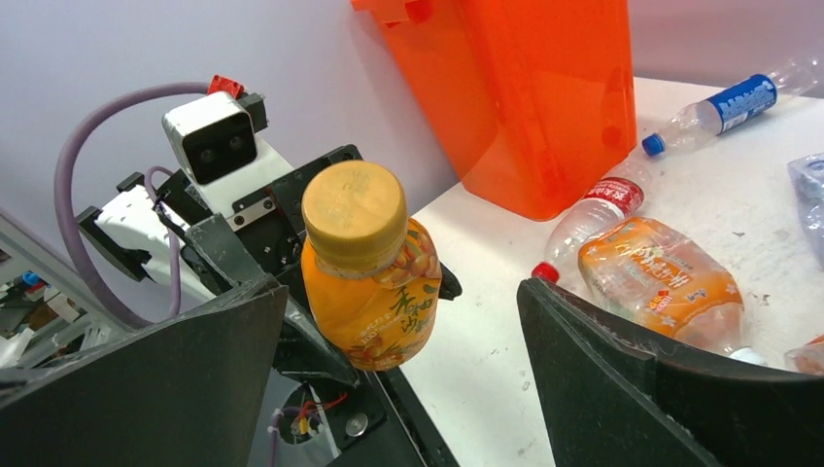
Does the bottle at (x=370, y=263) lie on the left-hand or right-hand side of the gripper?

left

